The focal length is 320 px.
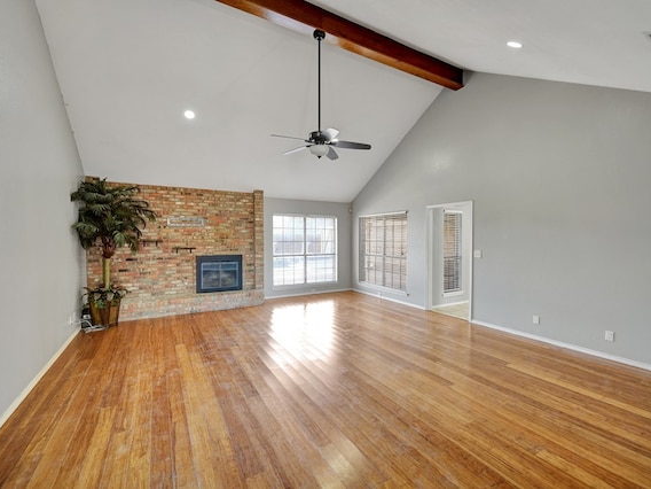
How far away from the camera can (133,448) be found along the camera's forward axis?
2.32m

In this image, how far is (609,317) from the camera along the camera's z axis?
3698 mm

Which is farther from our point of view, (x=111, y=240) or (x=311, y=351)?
(x=111, y=240)

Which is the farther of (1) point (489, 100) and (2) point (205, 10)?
(1) point (489, 100)

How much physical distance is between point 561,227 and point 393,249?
359cm

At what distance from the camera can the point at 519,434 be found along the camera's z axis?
7.65 ft

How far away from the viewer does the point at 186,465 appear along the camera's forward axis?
2120 mm

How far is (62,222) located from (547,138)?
6.75 metres

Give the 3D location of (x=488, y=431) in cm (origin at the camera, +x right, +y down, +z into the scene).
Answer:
(127, 144, 239)

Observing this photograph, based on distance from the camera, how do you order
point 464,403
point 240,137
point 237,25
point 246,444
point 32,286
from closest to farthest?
point 246,444 → point 464,403 → point 32,286 → point 237,25 → point 240,137

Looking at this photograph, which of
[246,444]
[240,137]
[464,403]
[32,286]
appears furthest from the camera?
[240,137]

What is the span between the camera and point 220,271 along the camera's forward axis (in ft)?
22.9

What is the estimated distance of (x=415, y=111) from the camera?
617 centimetres

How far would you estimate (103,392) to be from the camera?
320cm

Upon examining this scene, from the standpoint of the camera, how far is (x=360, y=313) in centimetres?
609

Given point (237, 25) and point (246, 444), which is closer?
point (246, 444)

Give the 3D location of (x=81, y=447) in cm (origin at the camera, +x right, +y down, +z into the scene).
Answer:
(-174, 145, 236)

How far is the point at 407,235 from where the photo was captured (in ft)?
22.4

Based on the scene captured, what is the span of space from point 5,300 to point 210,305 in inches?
158

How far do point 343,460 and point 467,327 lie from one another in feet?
12.3

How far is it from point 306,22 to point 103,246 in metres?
4.81

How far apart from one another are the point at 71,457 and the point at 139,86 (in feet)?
14.5

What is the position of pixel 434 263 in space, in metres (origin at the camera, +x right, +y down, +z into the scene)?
(2.28, 0.39, 6.42)
